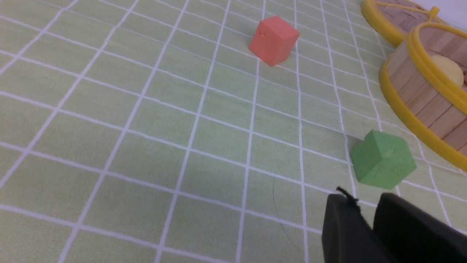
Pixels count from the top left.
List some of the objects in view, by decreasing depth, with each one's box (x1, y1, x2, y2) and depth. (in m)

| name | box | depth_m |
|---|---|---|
| beige round object | [431, 55, 464, 87] | 0.365 |
| red cube | [249, 16, 300, 66] | 0.341 |
| green cube | [350, 130, 416, 189] | 0.267 |

